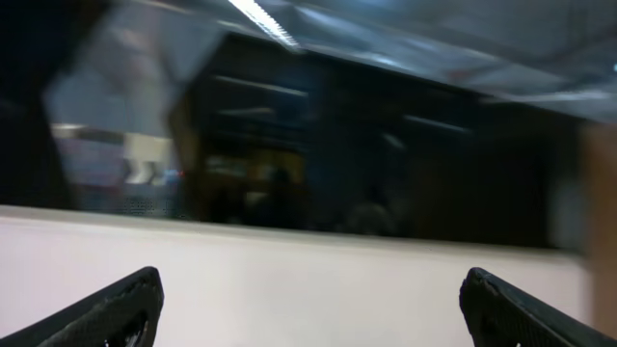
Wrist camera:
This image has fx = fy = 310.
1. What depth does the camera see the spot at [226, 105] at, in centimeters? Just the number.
69.0
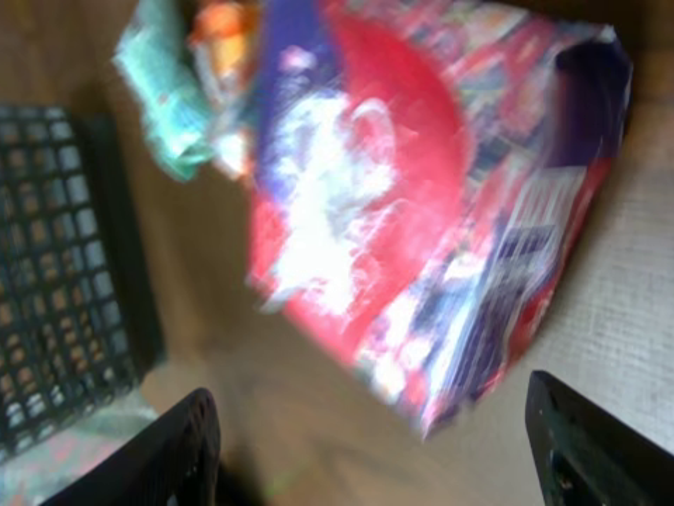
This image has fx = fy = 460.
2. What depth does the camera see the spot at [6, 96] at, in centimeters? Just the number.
72.8
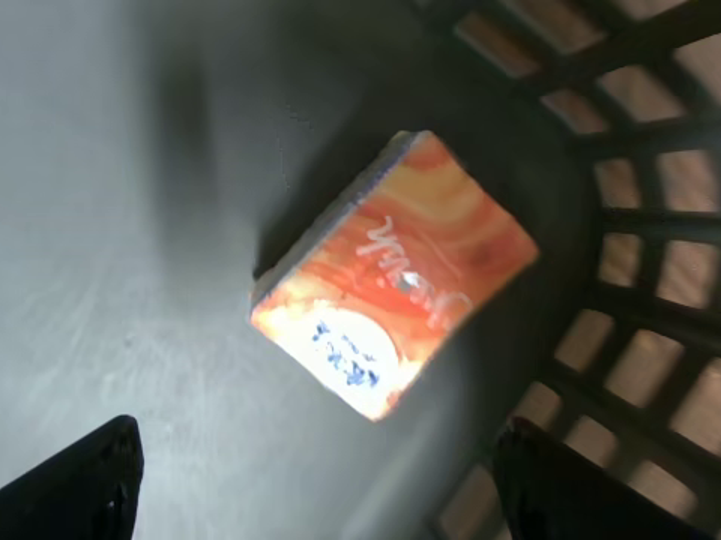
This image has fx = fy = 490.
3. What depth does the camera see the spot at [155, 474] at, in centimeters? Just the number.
16.8
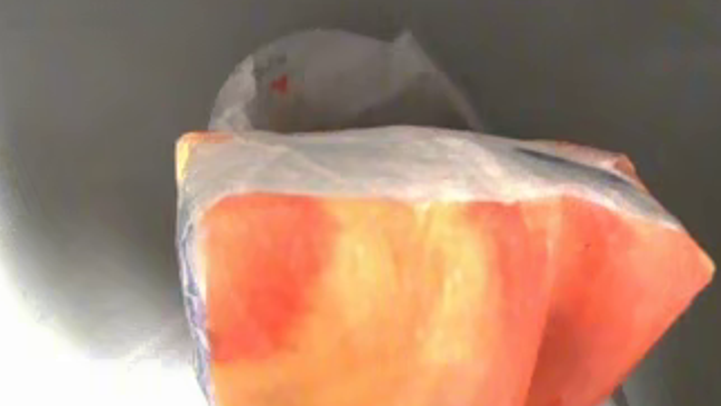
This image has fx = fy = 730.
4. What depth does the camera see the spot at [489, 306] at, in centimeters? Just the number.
6.4
